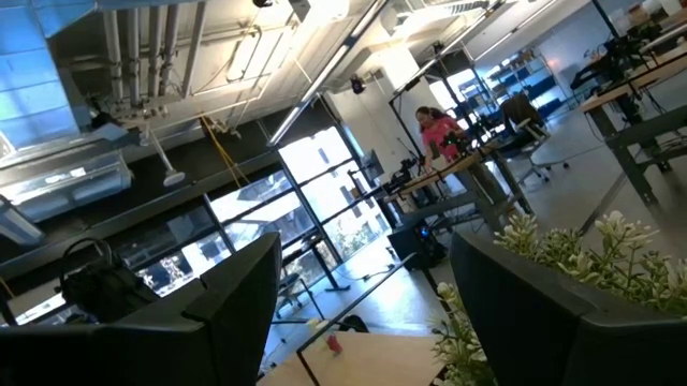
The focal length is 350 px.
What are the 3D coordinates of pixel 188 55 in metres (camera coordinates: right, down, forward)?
(-1.211, -1.085, 2.731)

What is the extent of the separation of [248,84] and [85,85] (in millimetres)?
1455

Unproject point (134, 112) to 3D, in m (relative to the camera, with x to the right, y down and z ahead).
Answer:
(-1.643, -0.642, 2.744)

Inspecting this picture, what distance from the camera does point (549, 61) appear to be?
432.0 centimetres

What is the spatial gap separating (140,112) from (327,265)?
8.494 ft

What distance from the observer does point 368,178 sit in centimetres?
445.6

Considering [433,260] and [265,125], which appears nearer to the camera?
[433,260]

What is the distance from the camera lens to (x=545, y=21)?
416.3 centimetres

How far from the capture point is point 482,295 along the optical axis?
8.8cm

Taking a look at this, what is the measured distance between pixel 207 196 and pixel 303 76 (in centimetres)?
175.8

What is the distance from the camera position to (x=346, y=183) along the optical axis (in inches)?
179.03

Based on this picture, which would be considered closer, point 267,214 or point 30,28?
point 30,28

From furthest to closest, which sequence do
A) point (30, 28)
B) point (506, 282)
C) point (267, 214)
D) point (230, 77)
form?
point (267, 214) → point (230, 77) → point (30, 28) → point (506, 282)

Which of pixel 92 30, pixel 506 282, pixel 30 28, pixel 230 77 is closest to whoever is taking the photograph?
pixel 506 282

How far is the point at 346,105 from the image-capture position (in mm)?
4568

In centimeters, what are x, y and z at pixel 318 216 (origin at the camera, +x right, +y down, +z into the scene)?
(-30.1, 28.8, 438.2)

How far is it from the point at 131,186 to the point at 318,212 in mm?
2111

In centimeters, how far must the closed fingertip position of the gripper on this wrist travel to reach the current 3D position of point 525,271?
4.5

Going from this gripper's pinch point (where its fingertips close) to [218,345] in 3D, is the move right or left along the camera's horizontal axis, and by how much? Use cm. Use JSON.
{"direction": "left", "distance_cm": 3.4}

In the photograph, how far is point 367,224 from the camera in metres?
4.568

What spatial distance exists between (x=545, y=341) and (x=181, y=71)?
10.858 feet

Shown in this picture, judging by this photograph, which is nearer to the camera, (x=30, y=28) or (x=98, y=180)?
(x=30, y=28)

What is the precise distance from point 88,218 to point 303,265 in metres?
2.299

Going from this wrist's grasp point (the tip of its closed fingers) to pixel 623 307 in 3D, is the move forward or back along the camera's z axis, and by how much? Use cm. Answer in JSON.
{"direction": "back", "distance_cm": 4.8}

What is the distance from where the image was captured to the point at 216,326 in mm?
64

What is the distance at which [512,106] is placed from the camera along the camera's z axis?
3.501 m

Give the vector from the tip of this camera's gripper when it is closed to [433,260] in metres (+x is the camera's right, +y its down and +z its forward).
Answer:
(0.869, 0.631, 3.277)
